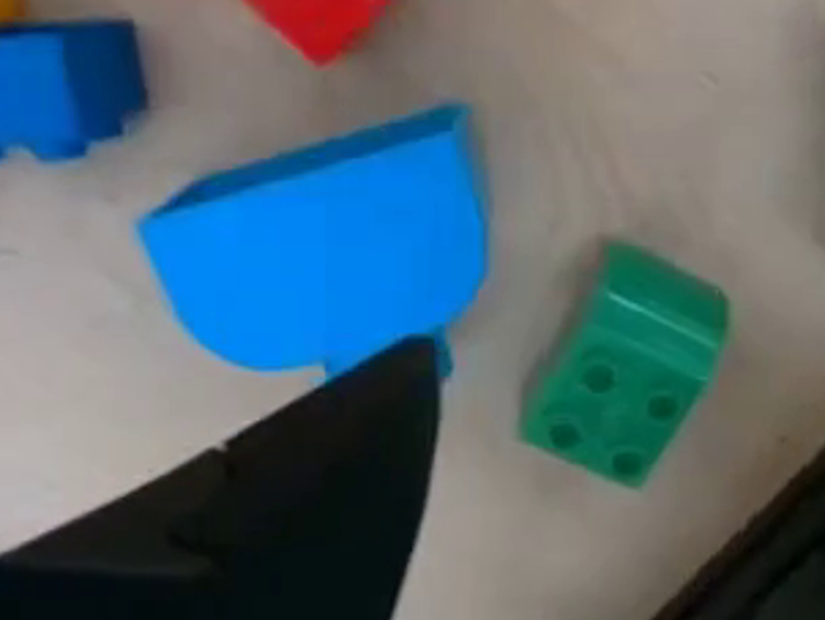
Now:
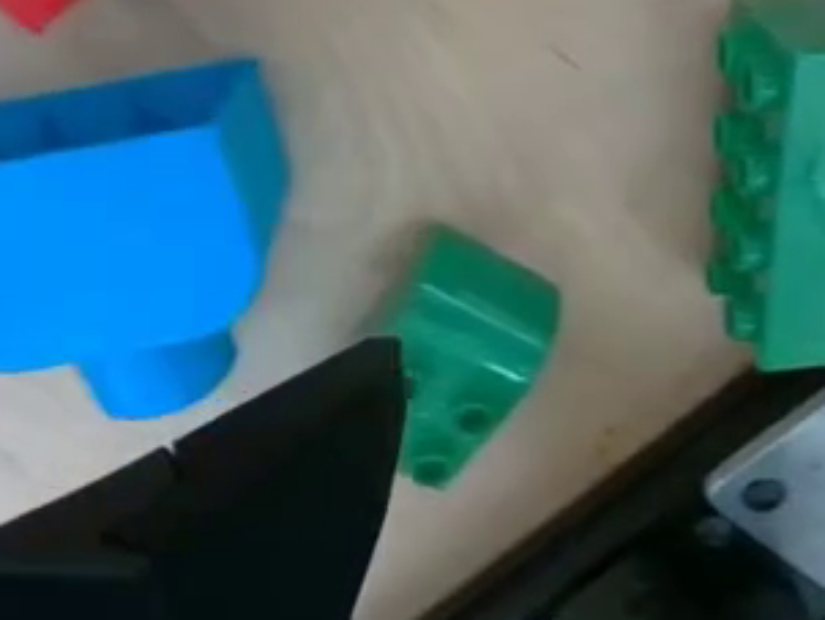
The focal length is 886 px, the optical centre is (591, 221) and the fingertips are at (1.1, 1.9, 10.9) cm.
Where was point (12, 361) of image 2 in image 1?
[280, 359]
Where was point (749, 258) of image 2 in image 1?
out of view
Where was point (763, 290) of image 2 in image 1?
out of view
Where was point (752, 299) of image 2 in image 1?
out of view
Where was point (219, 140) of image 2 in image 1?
[453, 145]
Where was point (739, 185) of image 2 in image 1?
out of view
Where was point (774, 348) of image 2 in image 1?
out of view
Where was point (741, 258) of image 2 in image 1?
out of view
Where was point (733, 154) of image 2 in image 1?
out of view
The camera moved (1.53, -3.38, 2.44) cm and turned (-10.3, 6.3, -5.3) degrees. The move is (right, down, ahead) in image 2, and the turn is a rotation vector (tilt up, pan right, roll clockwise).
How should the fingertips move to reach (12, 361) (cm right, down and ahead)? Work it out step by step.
Same point in image 1: (280, 359)
Lens distortion: small
Without the rotation = (280, 359) rotated by (10.3, -6.3, 5.3) degrees = (164, 166)
Shift in y = 166 − 361 = -195 px
Pixels from centre = 166 − 221 = -55 px
Depth = (focal length × move down − pixels from centre × move ahead) ÷ shift = (886 × (-3.38) − (-55) × 2.44) ÷ (-195) = (-2994.68 − (-134.2)) ÷ (-195) = -2860.48 ÷ (-195) = 14.7 cm
Right of the camera = (x − centre x) × depth ÷ focal length = (12 − 591) × 14.7 ÷ 886 = -9.6 cm
Down from the camera = (y − centre y) × depth ÷ focal length = (361 − 221) × 14.7 ÷ 886 = 2.3 cm
From the fingertips = (right, down, depth) − fingertips = (-9.6, 2.3, 14.7) − (1.1, 1.9, 10.9) = (-10.7, 0.4, 3.8) cm
If I closed now, would that point be between the fingertips? no
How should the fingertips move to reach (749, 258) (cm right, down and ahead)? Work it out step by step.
Same point in image 1: out of view, so can't triangulate
Estimated depth ≈ 16.2 cm
Right of the camera = (x − centre x) × depth ÷ focal length = (749 − 591) × 16.2 ÷ 886 = 2.9 cm
Down from the camera = (y − centre y) × depth ÷ focal length = (258 − 221) × 16.2 ÷ 886 = 0.7 cm
From the fingertips = (right, down, depth) − fingertips = (2.9, 0.7, 16.2) − (1.1, 1.9, 10.9) = (1.8, -1.2, 5.3) cm
If I closed now, would that point be between the fingertips? no
